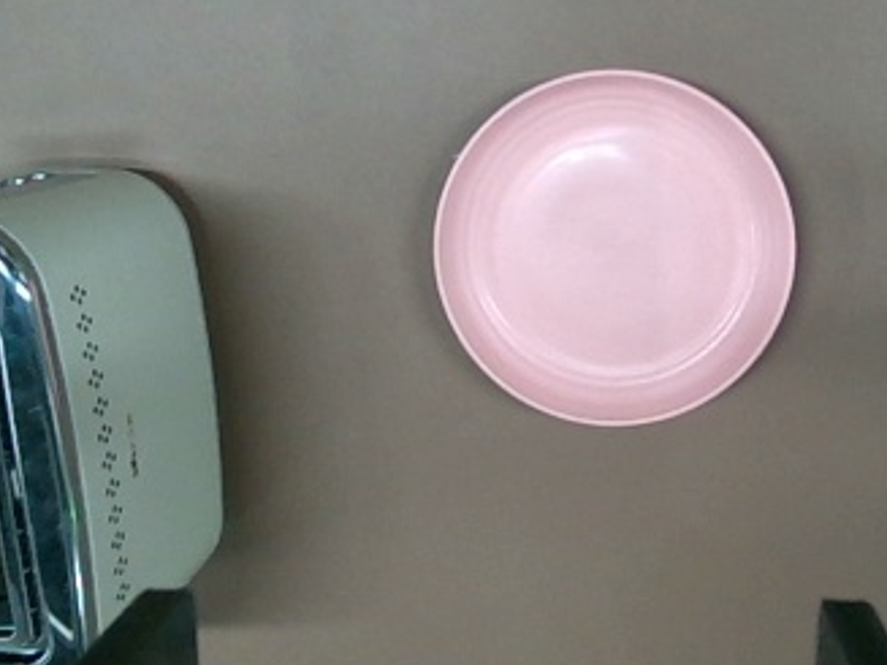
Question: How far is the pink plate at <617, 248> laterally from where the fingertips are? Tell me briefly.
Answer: Around 33 mm to the right.

